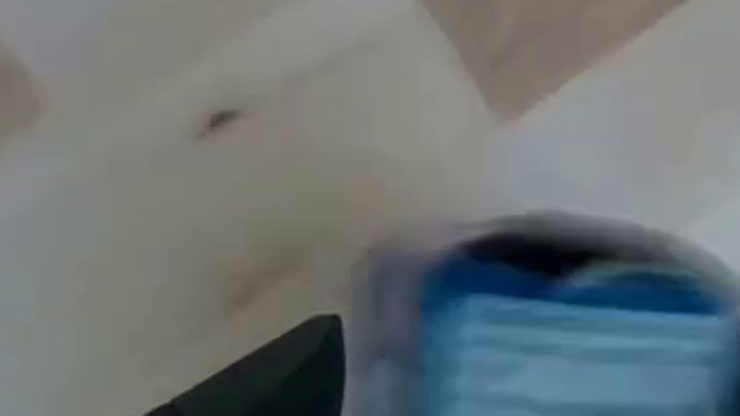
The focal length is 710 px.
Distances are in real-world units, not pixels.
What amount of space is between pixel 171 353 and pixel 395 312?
45 millimetres

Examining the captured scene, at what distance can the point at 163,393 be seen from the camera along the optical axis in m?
0.146

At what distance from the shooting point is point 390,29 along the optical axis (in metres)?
0.150

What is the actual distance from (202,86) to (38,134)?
1.25 inches

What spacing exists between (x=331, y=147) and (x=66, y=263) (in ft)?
0.183

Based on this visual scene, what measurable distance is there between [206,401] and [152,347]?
7.4 cm

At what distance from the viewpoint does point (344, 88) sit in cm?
14.9

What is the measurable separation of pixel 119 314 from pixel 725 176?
13.6cm

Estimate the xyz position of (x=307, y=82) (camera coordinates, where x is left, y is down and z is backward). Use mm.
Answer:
(12, -26, -149)

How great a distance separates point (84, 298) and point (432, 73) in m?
0.083

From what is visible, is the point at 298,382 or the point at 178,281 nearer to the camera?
the point at 298,382

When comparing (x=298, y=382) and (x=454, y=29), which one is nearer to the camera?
(x=298, y=382)

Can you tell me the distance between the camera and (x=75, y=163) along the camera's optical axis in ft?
0.474

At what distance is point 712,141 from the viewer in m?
0.157

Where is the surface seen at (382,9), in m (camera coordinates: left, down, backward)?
(-0.003, -0.042, -0.150)

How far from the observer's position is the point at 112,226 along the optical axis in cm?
14.5

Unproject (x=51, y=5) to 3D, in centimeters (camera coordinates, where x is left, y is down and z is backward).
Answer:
(6.0, -3.9, -14.4)

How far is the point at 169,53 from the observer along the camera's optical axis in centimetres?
14.6

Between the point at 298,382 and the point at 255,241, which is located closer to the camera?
the point at 298,382

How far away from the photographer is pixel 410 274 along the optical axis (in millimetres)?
150

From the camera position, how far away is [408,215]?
0.493 feet
